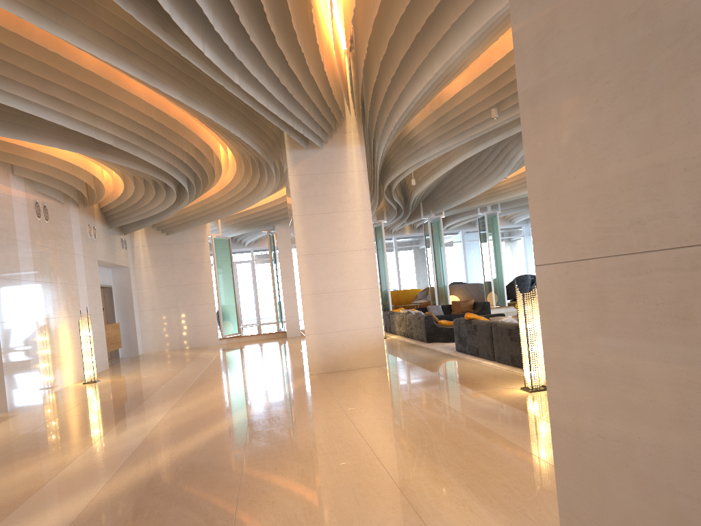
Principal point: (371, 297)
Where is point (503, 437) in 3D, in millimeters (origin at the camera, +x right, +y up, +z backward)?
(1013, -1073, -4659)

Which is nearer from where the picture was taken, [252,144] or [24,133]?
[24,133]

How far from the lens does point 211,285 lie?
61.8 ft

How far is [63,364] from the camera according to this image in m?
11.3

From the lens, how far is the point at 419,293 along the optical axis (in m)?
23.7

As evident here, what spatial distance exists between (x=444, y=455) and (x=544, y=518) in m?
1.33

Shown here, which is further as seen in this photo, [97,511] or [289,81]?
[289,81]

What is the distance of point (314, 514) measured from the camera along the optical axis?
344cm

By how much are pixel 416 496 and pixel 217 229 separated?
59.7 feet

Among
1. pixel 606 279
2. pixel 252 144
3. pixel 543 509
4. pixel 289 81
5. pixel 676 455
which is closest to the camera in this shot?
pixel 676 455

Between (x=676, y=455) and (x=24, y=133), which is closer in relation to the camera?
(x=676, y=455)

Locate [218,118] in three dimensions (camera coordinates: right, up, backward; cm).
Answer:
(-192, 226, -764)

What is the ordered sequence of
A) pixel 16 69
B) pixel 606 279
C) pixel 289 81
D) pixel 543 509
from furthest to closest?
pixel 289 81 > pixel 16 69 > pixel 543 509 > pixel 606 279

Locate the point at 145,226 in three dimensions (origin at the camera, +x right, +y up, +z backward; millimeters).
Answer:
(-6053, 1919, -16257)

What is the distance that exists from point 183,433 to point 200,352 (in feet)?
35.7

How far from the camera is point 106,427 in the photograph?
22.2 ft

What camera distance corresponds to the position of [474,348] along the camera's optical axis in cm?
954

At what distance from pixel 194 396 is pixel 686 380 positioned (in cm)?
822

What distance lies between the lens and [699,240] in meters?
0.79

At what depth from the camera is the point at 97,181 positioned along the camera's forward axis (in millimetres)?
14142

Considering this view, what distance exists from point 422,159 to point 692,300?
10.7 metres

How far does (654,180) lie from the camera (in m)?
0.86

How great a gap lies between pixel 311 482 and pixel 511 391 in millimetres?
3111
